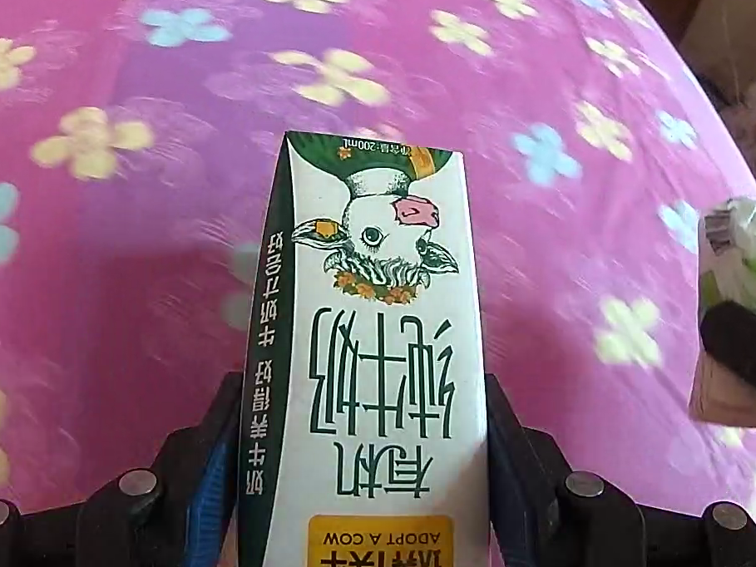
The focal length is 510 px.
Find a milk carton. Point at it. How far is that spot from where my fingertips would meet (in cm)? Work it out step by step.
Where the fingertips would meet: pixel (359, 398), depth ≈ 13.1 cm
Milk carton: pixel (368, 387), depth ≈ 9.5 cm
Forward = object depth - fingertip depth = 9.5 - 13.1 = -3.6 cm
Right of the fingertips ≈ 0.2 cm
Down from the fingertips ≈ -1.2 cm
Total distance = √(forward² + right² + down²) = √((-3.6)² + 0.2² + (-1.2)²) = 3.8 cm
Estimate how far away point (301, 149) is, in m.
0.121
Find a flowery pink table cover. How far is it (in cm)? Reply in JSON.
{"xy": [35, 188], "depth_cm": 15.5}
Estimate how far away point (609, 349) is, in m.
0.182
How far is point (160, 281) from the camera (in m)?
0.152
